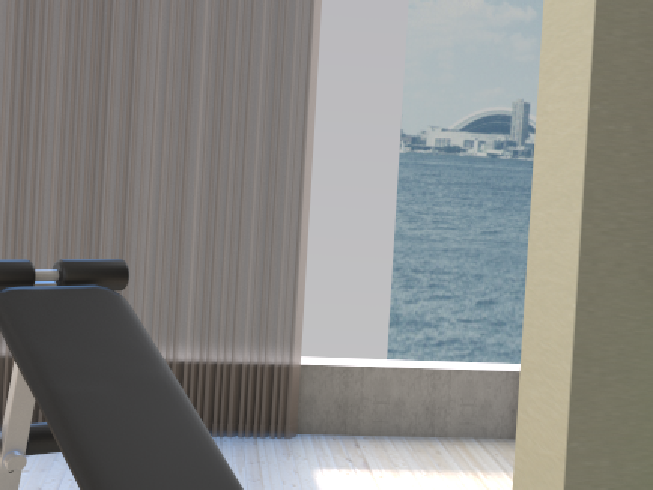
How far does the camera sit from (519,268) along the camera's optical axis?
114 ft

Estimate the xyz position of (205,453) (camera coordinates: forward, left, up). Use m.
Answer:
(3.03, 0.27, -0.46)

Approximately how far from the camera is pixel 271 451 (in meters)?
4.72

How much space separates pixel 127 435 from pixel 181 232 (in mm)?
1918

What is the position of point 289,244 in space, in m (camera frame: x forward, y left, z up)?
(4.89, 0.13, 0.00)

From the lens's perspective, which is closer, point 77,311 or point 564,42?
point 564,42

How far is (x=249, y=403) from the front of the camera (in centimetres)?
492

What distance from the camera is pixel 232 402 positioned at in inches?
193

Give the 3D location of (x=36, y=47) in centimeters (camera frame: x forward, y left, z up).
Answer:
(478, 101, 69)

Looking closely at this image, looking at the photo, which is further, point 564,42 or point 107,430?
point 107,430

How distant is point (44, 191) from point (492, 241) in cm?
3080

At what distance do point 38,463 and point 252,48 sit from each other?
1595 mm

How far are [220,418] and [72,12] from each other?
1.53 meters

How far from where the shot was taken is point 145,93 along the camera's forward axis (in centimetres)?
480

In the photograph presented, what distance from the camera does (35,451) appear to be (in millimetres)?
3593

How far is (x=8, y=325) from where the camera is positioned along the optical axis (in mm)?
3173

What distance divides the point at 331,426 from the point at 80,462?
2.23 metres

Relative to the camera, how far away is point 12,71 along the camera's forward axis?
4759 millimetres

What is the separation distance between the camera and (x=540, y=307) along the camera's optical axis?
4.40ft

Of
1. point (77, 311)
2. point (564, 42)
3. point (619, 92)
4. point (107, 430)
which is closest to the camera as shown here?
point (619, 92)

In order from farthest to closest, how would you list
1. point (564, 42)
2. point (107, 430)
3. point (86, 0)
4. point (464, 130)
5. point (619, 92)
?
point (464, 130)
point (86, 0)
point (107, 430)
point (564, 42)
point (619, 92)

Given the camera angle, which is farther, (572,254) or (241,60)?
(241,60)

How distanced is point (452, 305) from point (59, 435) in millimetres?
33008
